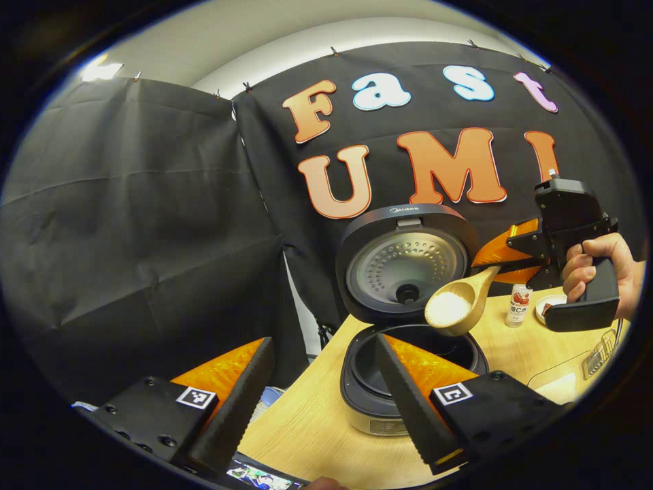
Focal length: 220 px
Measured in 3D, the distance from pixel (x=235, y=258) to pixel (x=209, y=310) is 25.2cm.
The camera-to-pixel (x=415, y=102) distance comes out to 59.4cm.
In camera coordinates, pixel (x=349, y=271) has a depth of 34.5cm.
